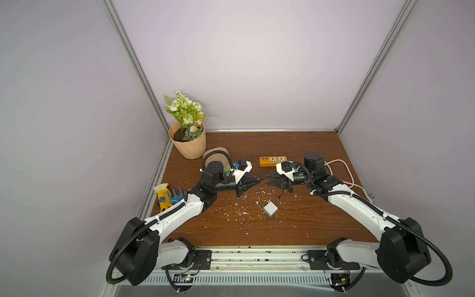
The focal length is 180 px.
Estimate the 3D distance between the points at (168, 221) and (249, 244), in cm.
45.1
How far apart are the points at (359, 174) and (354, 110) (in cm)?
38.5
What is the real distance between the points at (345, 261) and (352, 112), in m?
0.84
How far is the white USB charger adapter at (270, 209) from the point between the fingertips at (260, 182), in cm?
22.2
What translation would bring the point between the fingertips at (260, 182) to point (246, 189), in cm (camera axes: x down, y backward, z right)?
2.5, 1.6, -5.8
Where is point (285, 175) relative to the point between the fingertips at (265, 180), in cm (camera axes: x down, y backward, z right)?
-3.3, 7.9, 6.4
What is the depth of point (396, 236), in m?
0.41
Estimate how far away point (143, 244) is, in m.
0.41
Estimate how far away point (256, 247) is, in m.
0.80
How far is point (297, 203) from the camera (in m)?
0.91
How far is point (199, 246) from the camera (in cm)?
79.1
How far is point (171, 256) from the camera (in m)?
0.56
